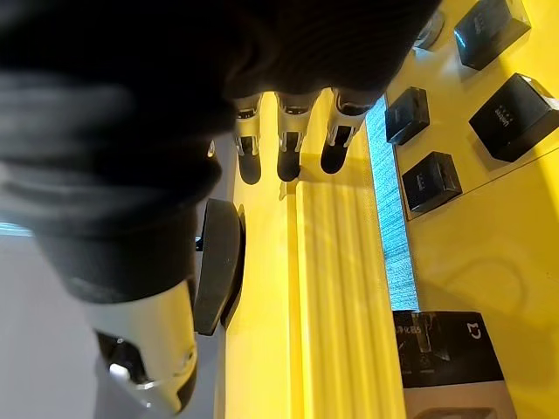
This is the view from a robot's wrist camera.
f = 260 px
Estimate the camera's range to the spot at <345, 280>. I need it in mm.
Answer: 195 millimetres.
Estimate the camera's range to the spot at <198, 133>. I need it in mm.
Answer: 59 millimetres.
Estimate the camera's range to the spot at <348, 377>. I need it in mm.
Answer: 146 millimetres.
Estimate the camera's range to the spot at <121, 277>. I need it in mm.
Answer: 68 millimetres.
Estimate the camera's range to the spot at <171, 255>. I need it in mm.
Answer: 71 millimetres.
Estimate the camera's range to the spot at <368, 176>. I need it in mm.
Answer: 168 millimetres.
